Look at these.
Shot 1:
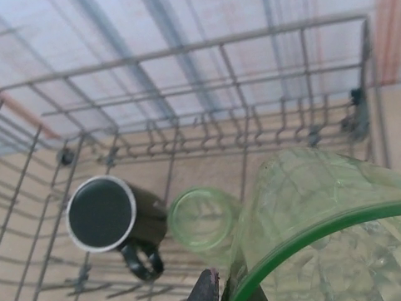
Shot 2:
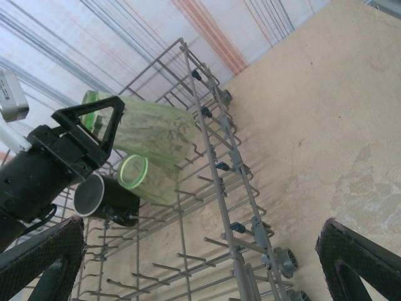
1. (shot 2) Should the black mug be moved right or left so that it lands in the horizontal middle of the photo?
right
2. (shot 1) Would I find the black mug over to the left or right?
left
